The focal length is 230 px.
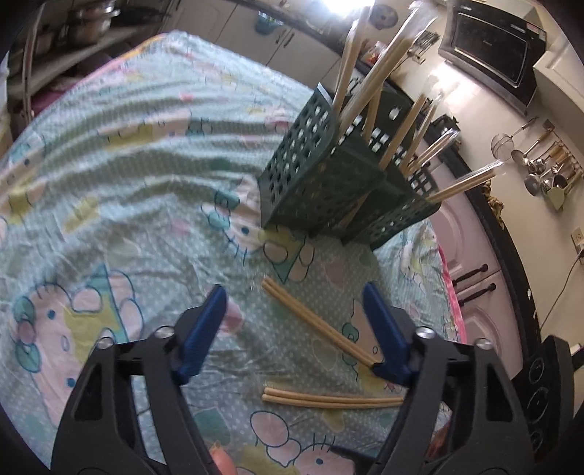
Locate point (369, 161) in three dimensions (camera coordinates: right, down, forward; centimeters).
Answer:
(5.9, -5.4, 15.9)

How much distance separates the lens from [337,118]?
0.134m

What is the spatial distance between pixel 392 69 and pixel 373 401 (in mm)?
266

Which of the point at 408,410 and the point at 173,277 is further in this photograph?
the point at 173,277

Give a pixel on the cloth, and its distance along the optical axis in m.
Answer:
(127,145), 0.160 m

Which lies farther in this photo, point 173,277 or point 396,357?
point 173,277

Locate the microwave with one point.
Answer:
[492,48]

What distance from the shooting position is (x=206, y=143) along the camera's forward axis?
0.217 m

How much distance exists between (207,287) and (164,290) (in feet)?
0.103

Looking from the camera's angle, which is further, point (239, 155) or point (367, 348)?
point (239, 155)

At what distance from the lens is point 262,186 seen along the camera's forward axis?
0.231 metres

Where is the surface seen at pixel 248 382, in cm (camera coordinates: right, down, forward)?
(-3.0, 10.2, 12.8)

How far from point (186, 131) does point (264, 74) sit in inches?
13.79

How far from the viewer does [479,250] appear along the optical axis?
0.454m

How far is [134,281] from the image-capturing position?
12.1 centimetres

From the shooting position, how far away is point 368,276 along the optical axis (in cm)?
25.8

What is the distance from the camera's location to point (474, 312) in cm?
42.5

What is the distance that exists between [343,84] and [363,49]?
211.5cm

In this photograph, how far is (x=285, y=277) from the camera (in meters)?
0.192
